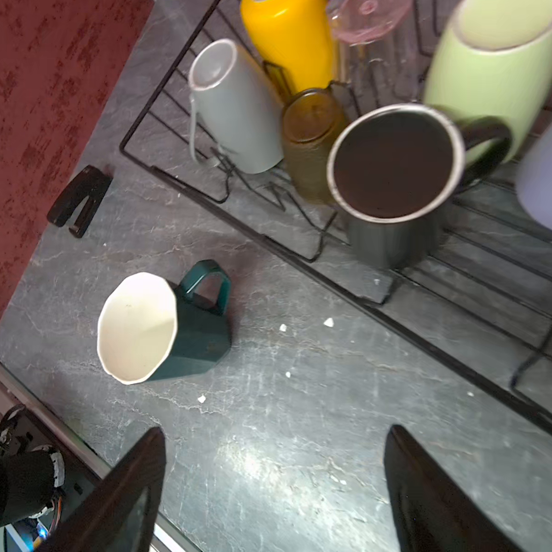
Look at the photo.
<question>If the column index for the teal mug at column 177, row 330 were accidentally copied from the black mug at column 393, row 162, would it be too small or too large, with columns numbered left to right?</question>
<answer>too large</answer>
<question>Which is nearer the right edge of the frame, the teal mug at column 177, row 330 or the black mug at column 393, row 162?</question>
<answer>the black mug</answer>
